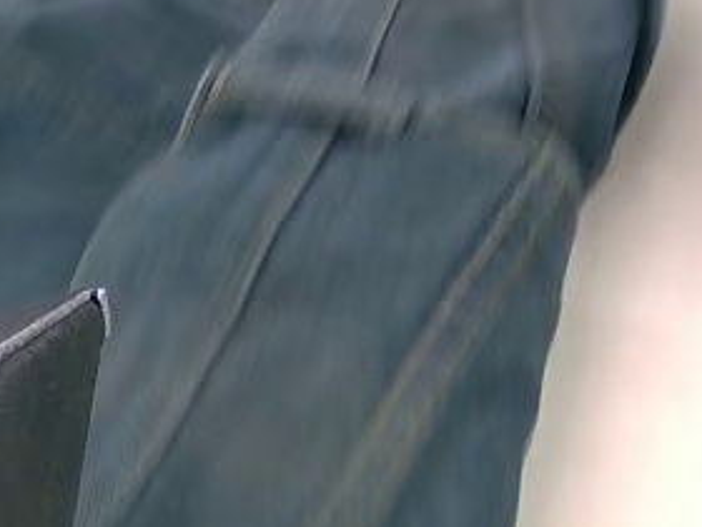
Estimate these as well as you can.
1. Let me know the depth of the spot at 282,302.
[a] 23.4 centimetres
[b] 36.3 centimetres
[a]
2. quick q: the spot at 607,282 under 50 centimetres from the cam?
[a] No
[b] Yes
[b]
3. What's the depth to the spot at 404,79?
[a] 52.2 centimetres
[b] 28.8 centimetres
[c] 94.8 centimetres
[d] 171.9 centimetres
[b]
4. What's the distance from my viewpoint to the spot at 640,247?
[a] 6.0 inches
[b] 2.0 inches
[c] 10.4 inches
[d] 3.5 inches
[c]
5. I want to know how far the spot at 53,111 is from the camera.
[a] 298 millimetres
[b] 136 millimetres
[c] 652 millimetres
[a]
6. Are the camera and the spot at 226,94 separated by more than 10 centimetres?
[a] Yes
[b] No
[a]
